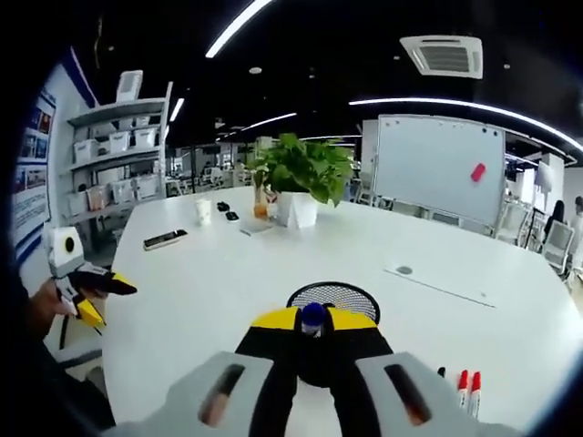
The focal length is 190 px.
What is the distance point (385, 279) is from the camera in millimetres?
378

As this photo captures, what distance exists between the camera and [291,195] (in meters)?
0.624

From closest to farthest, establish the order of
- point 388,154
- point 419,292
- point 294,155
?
point 419,292 → point 294,155 → point 388,154

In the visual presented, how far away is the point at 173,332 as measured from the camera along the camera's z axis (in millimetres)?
205

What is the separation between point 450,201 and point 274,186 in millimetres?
1026

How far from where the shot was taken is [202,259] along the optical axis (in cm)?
43.5

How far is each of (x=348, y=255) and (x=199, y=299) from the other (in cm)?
36.5

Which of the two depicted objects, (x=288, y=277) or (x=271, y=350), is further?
(x=288, y=277)

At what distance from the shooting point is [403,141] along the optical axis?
105.6 cm

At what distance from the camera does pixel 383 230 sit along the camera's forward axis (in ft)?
2.204

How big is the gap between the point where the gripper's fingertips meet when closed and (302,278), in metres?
0.266

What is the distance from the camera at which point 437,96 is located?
92.48 inches

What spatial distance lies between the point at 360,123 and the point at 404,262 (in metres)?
5.087

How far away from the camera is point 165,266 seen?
38.1 cm

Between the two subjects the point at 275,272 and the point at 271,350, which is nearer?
the point at 271,350

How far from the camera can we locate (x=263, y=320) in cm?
8.6

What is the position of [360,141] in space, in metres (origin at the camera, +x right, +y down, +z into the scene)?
(1.503, -2.194, 4.705)

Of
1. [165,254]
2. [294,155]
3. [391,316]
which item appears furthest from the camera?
[294,155]

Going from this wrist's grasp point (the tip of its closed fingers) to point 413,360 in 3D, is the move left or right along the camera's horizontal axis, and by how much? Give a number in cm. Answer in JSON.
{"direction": "right", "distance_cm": 2.9}

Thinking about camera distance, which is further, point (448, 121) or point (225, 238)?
point (448, 121)

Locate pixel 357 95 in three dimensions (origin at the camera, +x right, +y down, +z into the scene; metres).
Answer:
(1.101, -2.658, 3.242)

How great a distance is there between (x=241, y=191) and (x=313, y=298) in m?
1.472

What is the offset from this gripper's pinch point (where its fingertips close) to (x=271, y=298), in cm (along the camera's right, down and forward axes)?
(-7.1, 7.9, 19.3)

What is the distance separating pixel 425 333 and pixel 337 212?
72.7 centimetres

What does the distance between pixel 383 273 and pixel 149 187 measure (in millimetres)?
2401

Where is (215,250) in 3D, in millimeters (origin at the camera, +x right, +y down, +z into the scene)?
(-246, 78, 486)

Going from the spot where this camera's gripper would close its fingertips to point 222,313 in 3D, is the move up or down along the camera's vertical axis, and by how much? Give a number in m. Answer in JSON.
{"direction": "down", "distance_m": 0.094}
